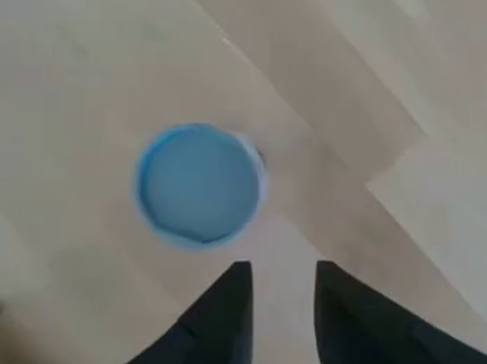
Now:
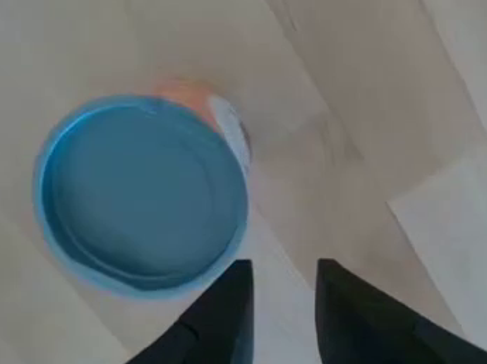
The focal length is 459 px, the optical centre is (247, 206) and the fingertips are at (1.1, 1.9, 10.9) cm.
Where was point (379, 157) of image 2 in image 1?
[350, 154]
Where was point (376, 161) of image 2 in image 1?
[348, 156]
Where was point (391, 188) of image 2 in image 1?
[363, 173]
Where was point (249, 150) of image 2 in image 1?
[262, 162]
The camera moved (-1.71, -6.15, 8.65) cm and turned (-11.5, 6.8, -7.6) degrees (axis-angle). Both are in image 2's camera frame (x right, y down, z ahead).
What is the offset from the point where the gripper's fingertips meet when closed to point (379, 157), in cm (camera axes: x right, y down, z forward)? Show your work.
Match in image 1: (350, 154)
Lens distortion: small
With the camera's turn undone = (350, 154) rotated by (11.5, -6.8, 7.6) degrees = (309, 71)
Parallax in y = 71 - 157 = -86 px
Pixels from centre = 71 - 206 = -135 px
Depth = (focal length * move down - pixels from centre * move ahead) / parallax = (459 * (-6.15) - (-135) * 8.65) / (-86) = (-2822.85 - (-1167.75)) / (-86) = -1655.1 / (-86) = 19.2 cm
Right of the camera = (x - centre x) * depth / focal length = (379 - 247) * 19.2 / 459 = 5.5 cm
Down from the camera = (y - centre y) * depth / focal length = (157 - 206) * 19.2 / 459 = -2.0 cm
Offset = (right, down, depth) - fingertips = (5.5, -2.0, 19.2) - (1.1, 1.9, 10.9) = (4.4, -3.9, 8.3) cm
Would the fingertips close on that exact spot? no
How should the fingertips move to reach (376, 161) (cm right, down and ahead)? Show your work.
Match in image 1: (348, 156)
Lens distortion: small
With the camera's turn undone = (348, 156) rotated by (11.5, -6.8, 7.6) degrees = (307, 72)
Parallax in y = 72 - 161 = -89 px
Pixels from centre = 72 - 206 = -134 px
Depth = (focal length * move down - pixels from centre * move ahead) / parallax = (459 * (-6.15) - (-134) * 8.65) / (-89) = (-2822.85 - (-1159.1)) / (-89) = -1663.75 / (-89) = 18.7 cm
Right of the camera = (x - centre x) * depth / focal length = (376 - 247) * 18.7 / 459 = 5.3 cm
Down from the camera = (y - centre y) * depth / focal length = (161 - 206) * 18.7 / 459 = -1.8 cm
Offset = (right, down, depth) - fingertips = (5.3, -1.8, 18.7) - (1.1, 1.9, 10.9) = (4.2, -3.7, 7.8) cm
Would the fingertips close on that exact spot? no
